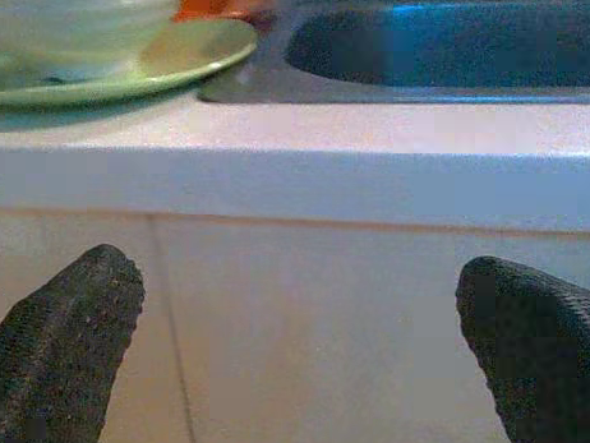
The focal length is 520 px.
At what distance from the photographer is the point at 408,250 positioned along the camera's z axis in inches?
9.94

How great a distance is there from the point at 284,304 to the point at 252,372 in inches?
2.53

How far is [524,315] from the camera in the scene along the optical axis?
8.3cm

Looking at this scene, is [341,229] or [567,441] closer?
[567,441]

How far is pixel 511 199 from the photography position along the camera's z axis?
0.750 feet

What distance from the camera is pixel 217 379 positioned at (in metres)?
0.330

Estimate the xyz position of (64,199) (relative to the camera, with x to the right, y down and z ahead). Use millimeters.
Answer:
(-118, -11, 255)

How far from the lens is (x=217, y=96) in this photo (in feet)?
0.980

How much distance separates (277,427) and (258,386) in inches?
1.66

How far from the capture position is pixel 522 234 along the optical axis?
9.43 inches

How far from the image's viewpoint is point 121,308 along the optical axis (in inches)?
3.66

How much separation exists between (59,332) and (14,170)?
215 millimetres

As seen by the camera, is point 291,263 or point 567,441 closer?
point 567,441

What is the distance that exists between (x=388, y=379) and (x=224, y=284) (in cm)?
11.5

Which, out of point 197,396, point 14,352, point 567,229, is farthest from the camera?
point 197,396

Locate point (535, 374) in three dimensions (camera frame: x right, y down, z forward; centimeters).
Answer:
(3.6, 2.3, 7.9)

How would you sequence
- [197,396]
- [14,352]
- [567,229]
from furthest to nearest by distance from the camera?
1. [197,396]
2. [567,229]
3. [14,352]

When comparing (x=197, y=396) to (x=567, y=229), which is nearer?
(x=567, y=229)

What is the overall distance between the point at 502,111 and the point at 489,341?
0.664ft

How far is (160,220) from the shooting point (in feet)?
0.844

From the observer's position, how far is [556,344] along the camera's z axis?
7.5 centimetres

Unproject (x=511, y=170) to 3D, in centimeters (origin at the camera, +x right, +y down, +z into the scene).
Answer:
(9.0, -2.1, 22.4)

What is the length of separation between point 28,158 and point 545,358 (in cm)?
24.4
